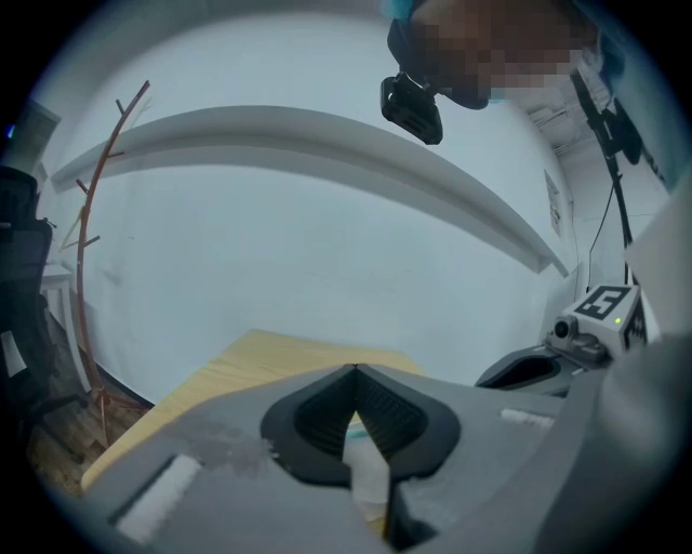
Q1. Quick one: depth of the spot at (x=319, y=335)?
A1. The spot at (x=319, y=335) is at a depth of 57.1 cm.

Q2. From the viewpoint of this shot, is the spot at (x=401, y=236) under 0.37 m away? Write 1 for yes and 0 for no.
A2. 0

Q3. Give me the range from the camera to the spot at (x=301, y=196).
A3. From the viewpoint of this photo, the spot at (x=301, y=196) is 51.9 cm away.

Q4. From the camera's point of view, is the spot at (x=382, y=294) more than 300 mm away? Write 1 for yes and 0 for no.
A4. 1

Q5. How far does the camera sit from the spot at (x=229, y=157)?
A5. The range from the camera to the spot at (x=229, y=157) is 44.8 cm.

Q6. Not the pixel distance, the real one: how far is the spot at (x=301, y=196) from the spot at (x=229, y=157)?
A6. The distance separating the spot at (x=301, y=196) and the spot at (x=229, y=157) is roughly 33.9 cm.

